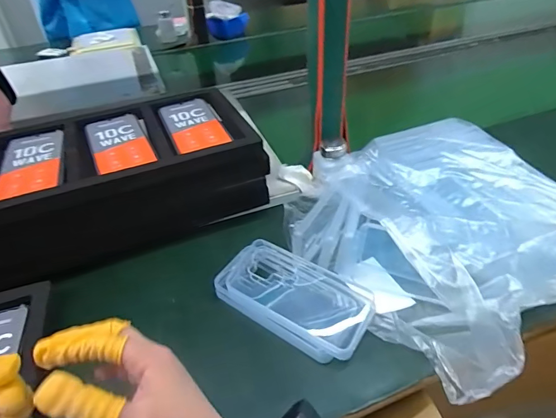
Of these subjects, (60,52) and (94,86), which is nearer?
(94,86)

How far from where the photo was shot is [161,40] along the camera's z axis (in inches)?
56.83

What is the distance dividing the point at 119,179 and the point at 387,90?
3.036 feet

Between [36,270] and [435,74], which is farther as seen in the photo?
[435,74]

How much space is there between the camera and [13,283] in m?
0.504

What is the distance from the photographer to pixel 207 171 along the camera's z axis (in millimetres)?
539

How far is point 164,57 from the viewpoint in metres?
1.402

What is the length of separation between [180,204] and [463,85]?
1.005 m

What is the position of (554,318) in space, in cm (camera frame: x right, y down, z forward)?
(33.5, 13.3, 48.1)

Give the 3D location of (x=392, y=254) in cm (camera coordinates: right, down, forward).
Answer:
(16.1, 6.4, 55.5)

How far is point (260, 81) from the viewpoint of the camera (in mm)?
1092

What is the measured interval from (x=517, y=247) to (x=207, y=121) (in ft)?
1.457

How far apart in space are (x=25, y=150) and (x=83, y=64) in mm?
765

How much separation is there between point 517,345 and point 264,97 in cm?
83.2

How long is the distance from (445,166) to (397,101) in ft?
2.282

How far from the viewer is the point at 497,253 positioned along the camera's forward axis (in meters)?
0.413

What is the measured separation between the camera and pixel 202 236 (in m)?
0.610

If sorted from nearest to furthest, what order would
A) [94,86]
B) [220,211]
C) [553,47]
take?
[220,211] < [94,86] < [553,47]

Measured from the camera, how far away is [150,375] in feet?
0.835

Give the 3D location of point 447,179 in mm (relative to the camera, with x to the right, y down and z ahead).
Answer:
(233, -40, 542)

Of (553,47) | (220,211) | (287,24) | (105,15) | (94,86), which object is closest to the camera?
(220,211)

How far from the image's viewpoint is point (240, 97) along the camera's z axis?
1030 mm
